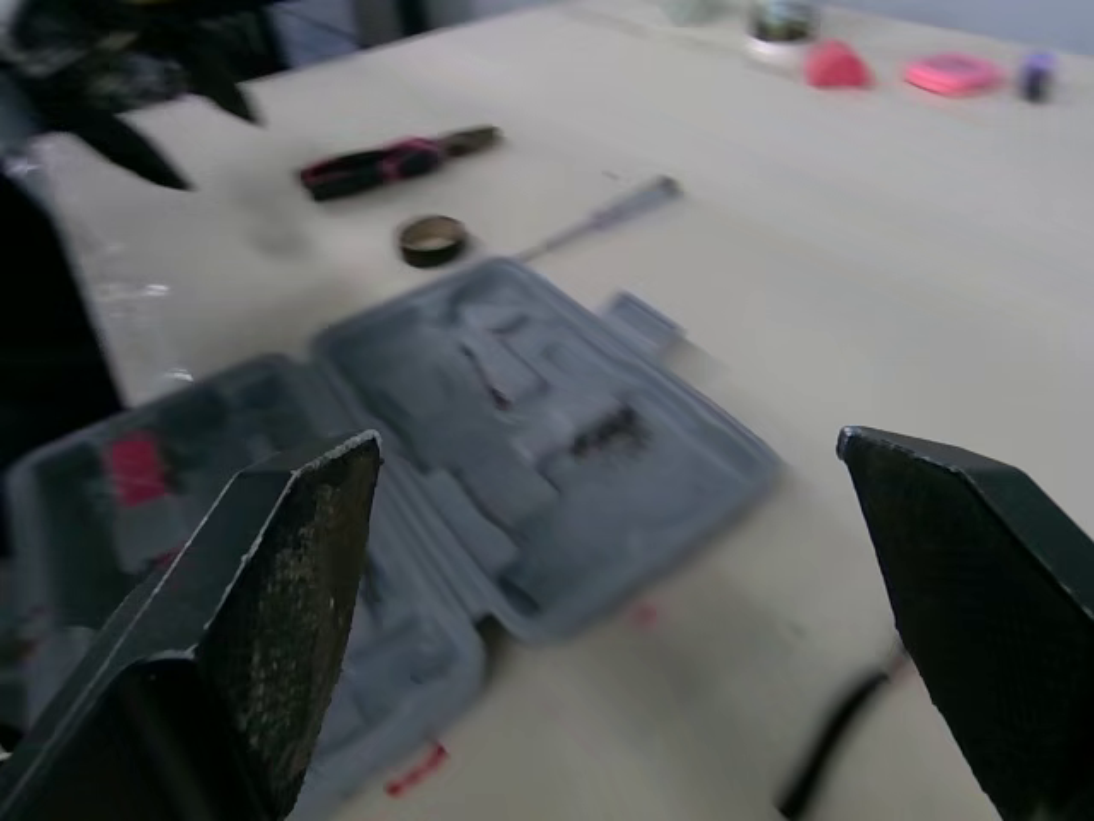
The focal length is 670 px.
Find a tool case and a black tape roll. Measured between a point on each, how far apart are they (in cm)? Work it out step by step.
Tool case: pixel (556, 469), depth ≈ 25.9 cm
Black tape roll: pixel (431, 240), depth ≈ 39.8 cm
Offset across the image ≈ 14.3 cm
Depth offset = 39.8 - 25.9 = 13.9 cm
Distance = sqrt(offset across the image^2 + depth offset^2) = sqrt(14.3^2 + 13.9^2) = 19.9 cm
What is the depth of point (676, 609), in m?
0.218
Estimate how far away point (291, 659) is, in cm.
6.8
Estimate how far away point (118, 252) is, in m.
0.445
